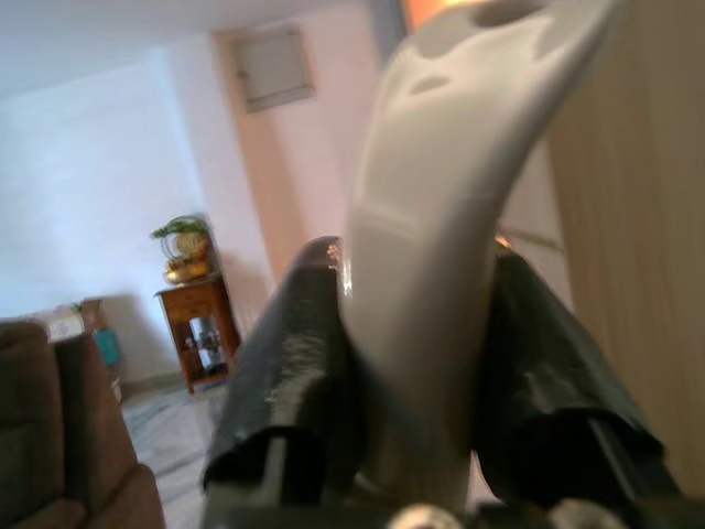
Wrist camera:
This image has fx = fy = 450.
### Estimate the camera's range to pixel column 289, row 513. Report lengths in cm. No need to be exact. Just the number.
7

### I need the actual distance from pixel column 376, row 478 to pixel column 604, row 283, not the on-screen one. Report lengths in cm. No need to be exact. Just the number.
98

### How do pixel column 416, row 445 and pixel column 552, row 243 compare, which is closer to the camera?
pixel column 416, row 445

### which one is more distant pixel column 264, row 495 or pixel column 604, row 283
pixel column 604, row 283

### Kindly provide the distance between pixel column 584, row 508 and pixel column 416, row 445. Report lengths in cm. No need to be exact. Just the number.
3

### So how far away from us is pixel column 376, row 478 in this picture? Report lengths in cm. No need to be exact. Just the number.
7

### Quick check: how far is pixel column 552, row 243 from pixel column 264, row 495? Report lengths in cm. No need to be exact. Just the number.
107

